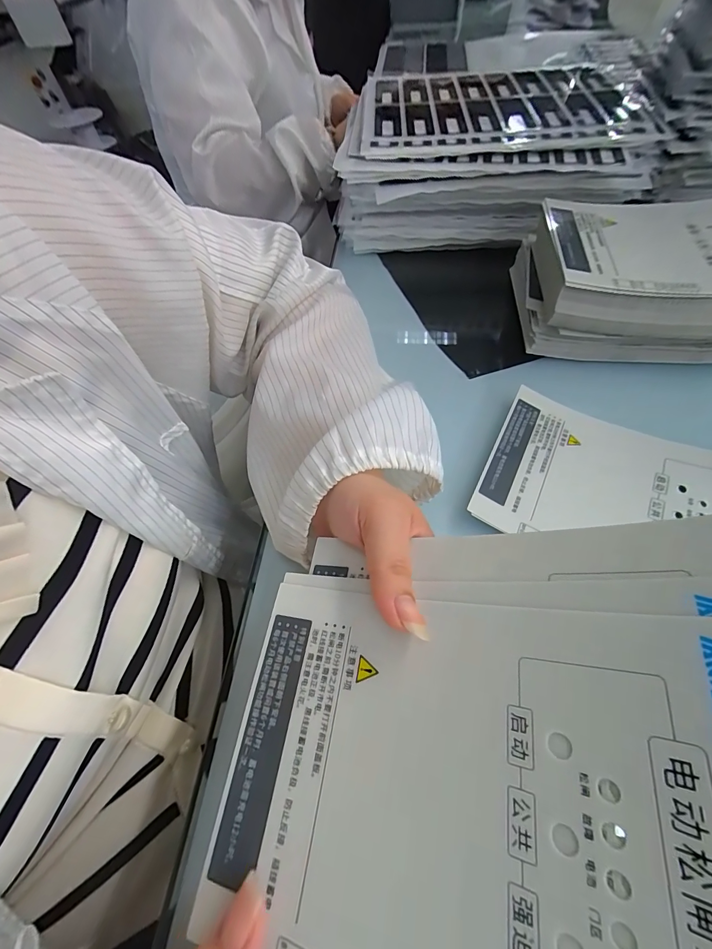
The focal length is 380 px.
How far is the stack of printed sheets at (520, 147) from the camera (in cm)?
43.5
